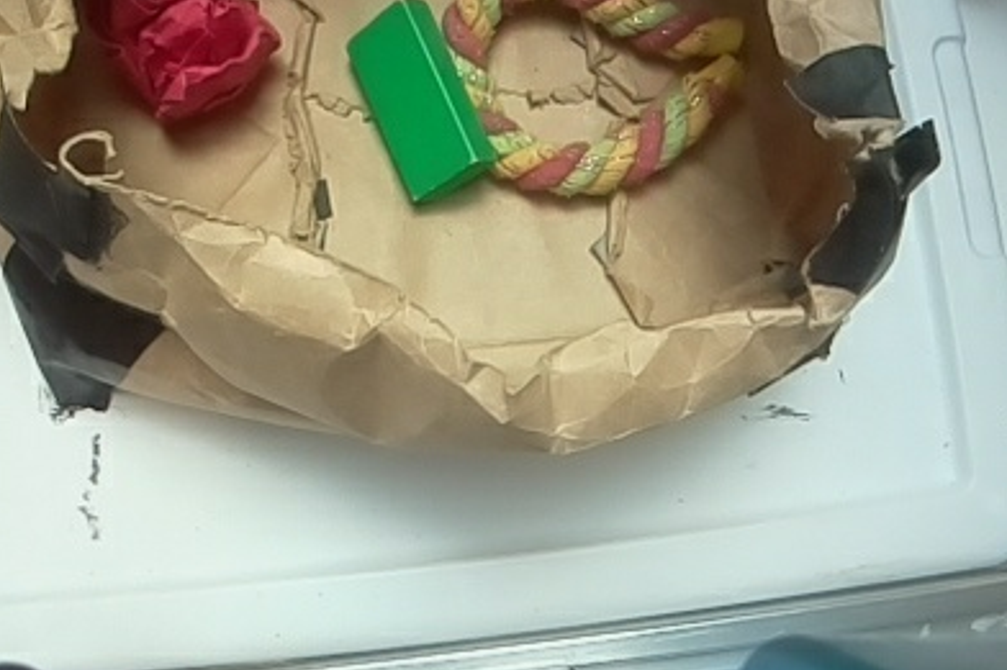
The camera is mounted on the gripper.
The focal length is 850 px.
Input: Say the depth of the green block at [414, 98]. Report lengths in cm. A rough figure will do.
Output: Roughly 27 cm
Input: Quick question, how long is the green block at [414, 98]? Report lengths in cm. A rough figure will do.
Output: Roughly 6 cm
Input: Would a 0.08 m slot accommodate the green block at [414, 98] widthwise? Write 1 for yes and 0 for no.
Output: 1
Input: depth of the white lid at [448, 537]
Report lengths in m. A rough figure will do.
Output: Roughly 0.28 m
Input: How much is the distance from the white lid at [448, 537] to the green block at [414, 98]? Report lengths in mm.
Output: Roughly 143 mm
